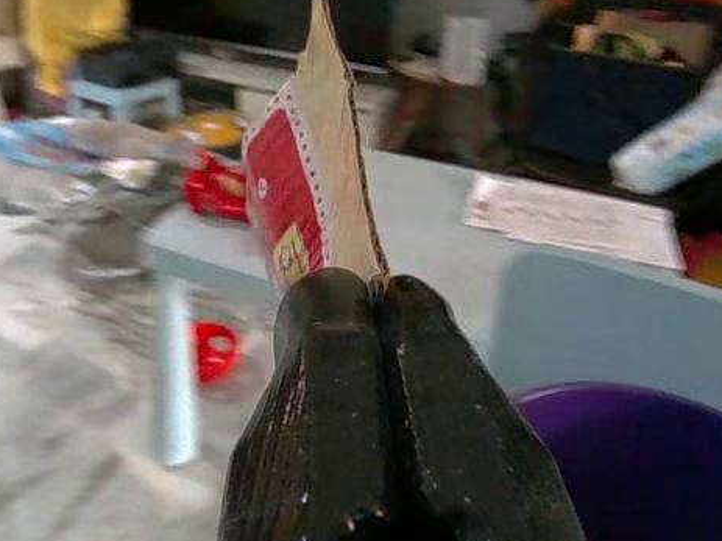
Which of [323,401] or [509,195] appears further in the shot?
[509,195]

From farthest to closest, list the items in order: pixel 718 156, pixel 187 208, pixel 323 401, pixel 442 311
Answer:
pixel 718 156 > pixel 187 208 > pixel 442 311 > pixel 323 401

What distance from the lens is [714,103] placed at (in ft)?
3.966

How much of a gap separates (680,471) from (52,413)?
1.056 m

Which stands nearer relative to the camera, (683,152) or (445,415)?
(445,415)

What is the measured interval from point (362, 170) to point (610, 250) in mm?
912

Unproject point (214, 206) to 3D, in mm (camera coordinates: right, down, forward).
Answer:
(-214, -93, 907)

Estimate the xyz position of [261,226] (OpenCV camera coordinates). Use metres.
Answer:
(-0.029, -0.012, 0.179)

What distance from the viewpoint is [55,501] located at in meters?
1.007

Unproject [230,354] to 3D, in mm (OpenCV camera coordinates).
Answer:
(-266, 170, 1271)

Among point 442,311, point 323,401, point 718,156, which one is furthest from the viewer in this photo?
point 718,156

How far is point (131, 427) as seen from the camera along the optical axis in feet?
3.770

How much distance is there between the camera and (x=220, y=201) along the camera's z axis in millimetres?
899

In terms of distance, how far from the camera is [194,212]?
0.935 m

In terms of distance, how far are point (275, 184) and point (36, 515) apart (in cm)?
103.7

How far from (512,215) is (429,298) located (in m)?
0.970

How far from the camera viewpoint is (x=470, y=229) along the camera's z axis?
977 millimetres

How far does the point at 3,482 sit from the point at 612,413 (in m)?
0.973

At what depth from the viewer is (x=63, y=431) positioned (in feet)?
3.693

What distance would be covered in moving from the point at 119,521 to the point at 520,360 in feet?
2.353

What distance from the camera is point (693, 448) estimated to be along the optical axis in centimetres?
50.1

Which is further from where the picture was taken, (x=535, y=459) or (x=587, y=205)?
(x=587, y=205)

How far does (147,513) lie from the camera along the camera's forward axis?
1.008 m
